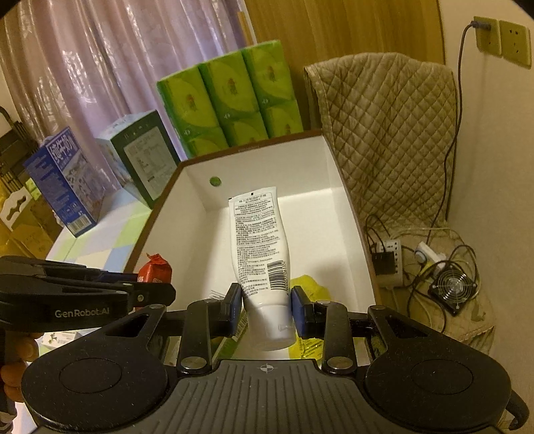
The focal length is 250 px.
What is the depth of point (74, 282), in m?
0.111
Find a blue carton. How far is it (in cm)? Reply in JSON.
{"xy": [60, 171], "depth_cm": 46.5}
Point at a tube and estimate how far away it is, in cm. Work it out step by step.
Position in the image: (260, 253)
Opposite edges: (235, 275), (289, 265)
Apparent size = √((289 - 235)² + (275 - 265)²) = 55 px
Physical size ≈ 3.3 cm
Depth = focal length · physical size / apparent size = 250 · 3.3 / 55 = 15.0 cm
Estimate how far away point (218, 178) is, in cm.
42.6
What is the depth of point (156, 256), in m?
0.195
